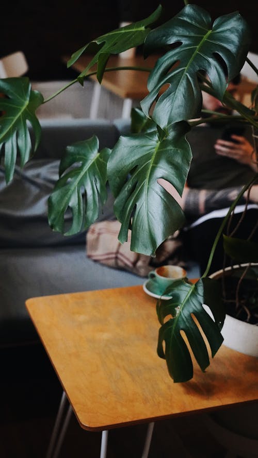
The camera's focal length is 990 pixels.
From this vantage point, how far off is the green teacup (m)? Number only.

3.00

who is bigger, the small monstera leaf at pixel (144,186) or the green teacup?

small monstera leaf

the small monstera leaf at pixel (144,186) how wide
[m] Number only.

0.18

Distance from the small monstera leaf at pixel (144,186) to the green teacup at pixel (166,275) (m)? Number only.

0.66

